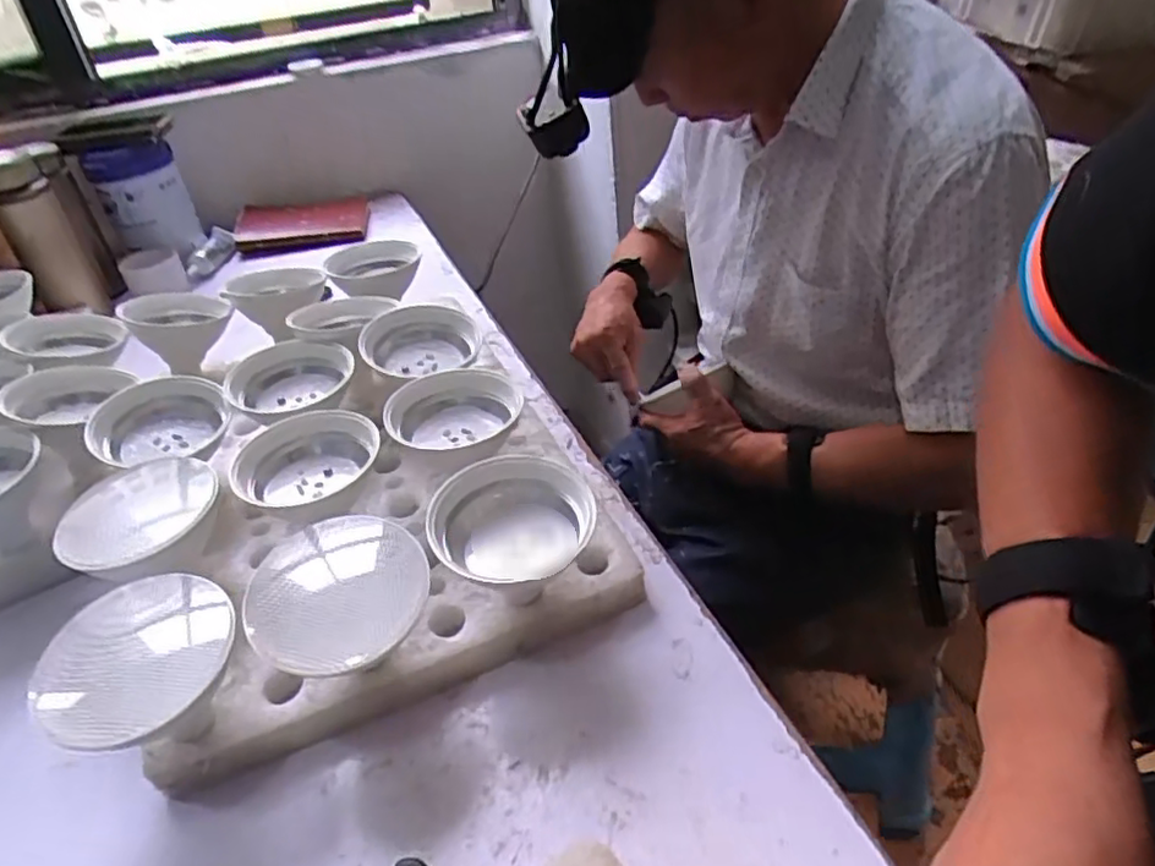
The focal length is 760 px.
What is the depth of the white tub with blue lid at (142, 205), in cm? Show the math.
Edge pixels: (136, 143), (183, 258)
Actual size ≈ 19.2 cm
Size in the image = √((183 − 136)² + (258 − 143)²) = 124 px
Distance from the camera = focal length × actual size / size in the image = 760 × 19.2 / 124 = 117.7 cm
